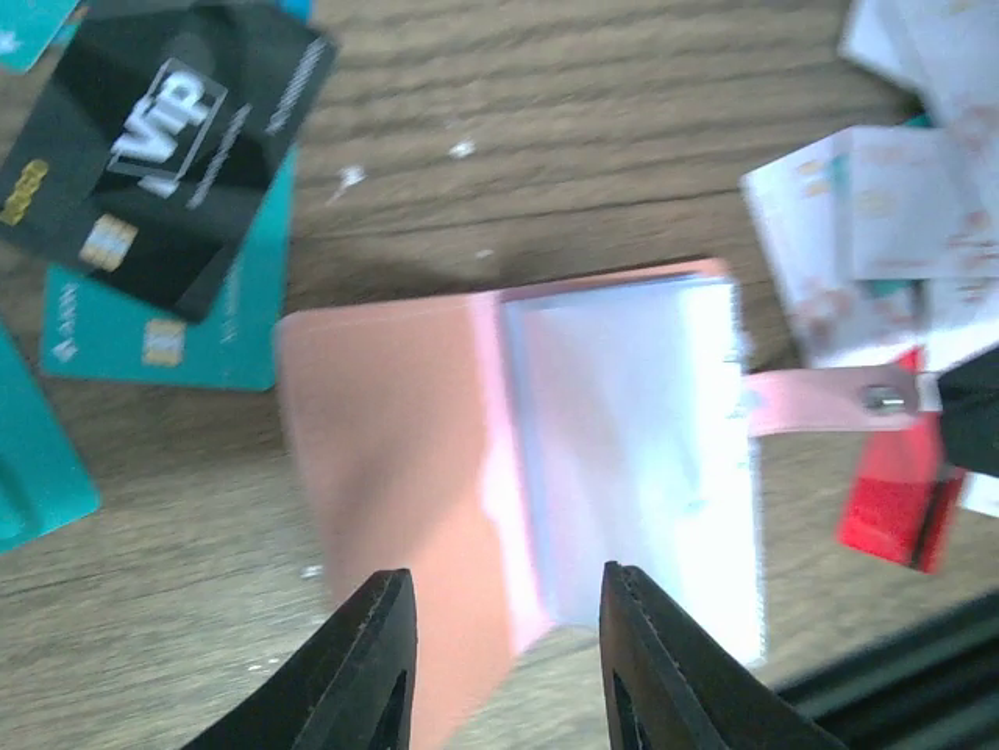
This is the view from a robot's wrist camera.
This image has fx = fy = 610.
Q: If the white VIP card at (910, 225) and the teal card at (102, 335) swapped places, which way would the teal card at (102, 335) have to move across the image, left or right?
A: right
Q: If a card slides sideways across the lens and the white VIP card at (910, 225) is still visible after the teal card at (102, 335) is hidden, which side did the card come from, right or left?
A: left
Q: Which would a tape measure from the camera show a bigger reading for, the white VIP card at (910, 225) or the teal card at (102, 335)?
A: the white VIP card
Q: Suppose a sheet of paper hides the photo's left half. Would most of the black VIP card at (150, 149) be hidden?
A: yes
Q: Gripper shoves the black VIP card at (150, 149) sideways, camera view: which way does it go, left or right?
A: left
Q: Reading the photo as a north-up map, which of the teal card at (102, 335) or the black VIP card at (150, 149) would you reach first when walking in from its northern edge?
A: the black VIP card
